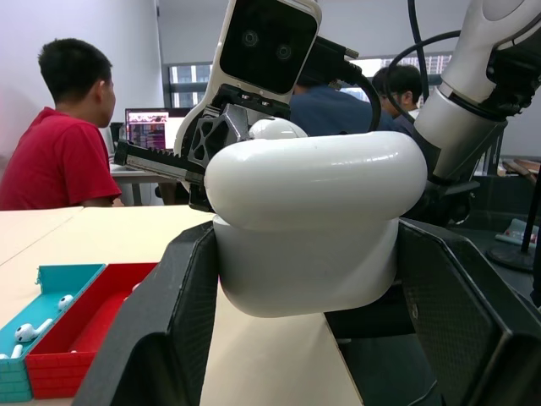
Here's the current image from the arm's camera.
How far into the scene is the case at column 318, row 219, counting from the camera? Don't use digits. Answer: eight centimetres
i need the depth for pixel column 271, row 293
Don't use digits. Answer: nine centimetres
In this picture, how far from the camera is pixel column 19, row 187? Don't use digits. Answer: ninety centimetres
